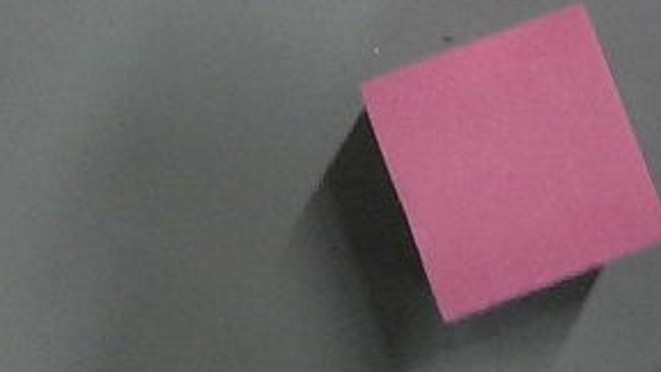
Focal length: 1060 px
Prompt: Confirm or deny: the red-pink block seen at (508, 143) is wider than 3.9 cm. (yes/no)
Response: Yes

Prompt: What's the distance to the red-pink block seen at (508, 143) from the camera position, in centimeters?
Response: Approx. 25.9 cm

